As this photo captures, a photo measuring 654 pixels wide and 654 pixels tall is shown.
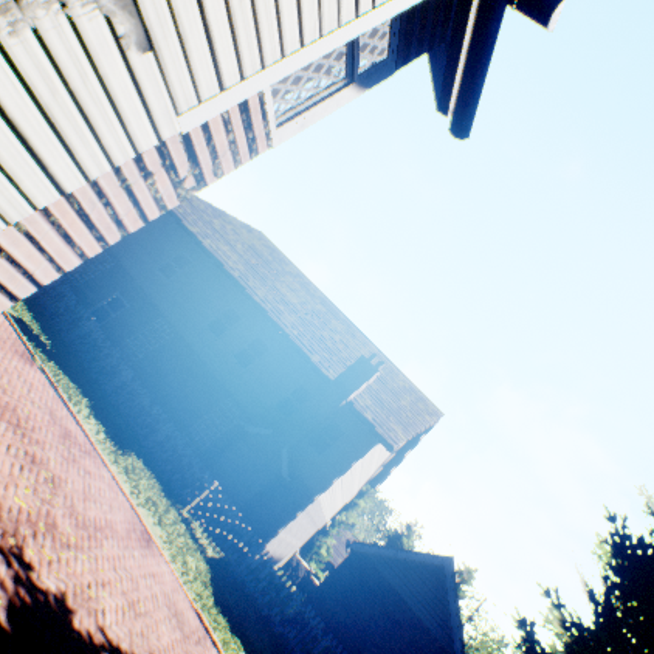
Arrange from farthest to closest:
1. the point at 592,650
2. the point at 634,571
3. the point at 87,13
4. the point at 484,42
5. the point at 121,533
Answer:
the point at 634,571
the point at 592,650
the point at 121,533
the point at 484,42
the point at 87,13

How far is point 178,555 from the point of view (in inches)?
507

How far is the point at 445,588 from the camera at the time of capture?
57.8ft

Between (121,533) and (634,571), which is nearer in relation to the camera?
(121,533)

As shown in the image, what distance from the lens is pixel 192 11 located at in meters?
2.80

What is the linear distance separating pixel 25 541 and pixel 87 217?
17.0 feet

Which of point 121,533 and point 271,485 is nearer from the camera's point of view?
point 121,533

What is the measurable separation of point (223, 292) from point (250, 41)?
20755mm

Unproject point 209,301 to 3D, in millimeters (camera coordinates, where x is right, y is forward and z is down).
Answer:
(-5316, 23287, -1147)

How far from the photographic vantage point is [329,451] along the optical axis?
20.0 metres

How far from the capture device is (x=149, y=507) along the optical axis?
43.4 feet

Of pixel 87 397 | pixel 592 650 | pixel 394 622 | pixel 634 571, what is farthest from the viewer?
pixel 394 622

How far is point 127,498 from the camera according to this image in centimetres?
1230

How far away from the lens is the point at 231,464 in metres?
19.3

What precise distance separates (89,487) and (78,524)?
1846 mm

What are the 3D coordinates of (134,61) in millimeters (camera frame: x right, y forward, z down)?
(-1030, 2778, -1429)

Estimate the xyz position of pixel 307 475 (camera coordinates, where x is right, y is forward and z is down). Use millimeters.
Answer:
(-720, 19630, 5880)

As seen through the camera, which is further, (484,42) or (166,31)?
(484,42)

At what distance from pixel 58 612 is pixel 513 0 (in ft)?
27.7

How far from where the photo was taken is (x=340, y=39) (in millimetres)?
3607

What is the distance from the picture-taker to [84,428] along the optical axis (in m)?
13.0

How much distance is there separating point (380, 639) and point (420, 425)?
29.4 feet

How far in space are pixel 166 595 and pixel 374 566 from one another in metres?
9.87
